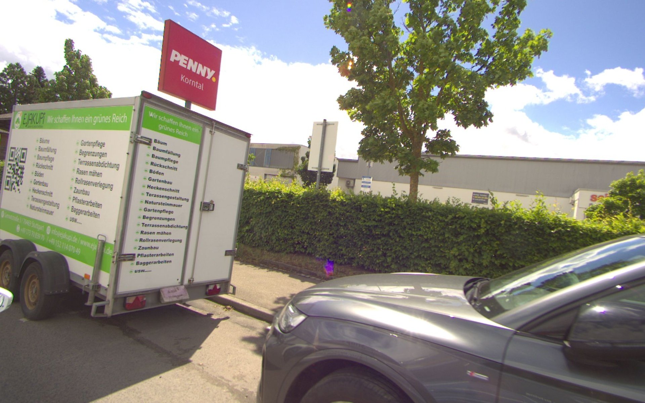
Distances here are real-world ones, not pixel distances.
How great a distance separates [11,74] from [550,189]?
99369 millimetres

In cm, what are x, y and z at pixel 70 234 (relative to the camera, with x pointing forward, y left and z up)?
(350, 267, -25)

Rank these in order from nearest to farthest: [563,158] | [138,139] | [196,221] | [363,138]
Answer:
[138,139], [196,221], [363,138], [563,158]

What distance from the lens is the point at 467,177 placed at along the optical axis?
38.5 m

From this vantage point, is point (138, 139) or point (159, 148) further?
point (159, 148)

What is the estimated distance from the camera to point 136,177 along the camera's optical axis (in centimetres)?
312

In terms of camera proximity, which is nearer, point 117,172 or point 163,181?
point 117,172

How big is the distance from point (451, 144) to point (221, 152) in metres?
4.65

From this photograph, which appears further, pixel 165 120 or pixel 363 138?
pixel 363 138

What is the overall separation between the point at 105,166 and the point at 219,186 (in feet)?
3.87

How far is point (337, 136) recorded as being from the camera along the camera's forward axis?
8.07 metres

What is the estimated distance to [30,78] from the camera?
7183 cm

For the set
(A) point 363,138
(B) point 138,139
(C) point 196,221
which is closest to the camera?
(B) point 138,139

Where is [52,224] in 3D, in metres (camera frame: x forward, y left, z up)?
(3.71, 3.04, -0.15)

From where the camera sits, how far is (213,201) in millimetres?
3952

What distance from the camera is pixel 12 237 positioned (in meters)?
4.26

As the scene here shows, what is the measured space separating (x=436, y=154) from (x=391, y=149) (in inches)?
39.5

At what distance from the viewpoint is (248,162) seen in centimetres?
434

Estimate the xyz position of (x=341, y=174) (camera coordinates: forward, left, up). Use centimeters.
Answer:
(4718, -249, 493)

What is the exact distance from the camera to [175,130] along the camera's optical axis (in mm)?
3426

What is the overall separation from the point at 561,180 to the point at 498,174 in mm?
5820

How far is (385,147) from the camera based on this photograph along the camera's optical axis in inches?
269

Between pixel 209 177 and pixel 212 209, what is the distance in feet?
1.21
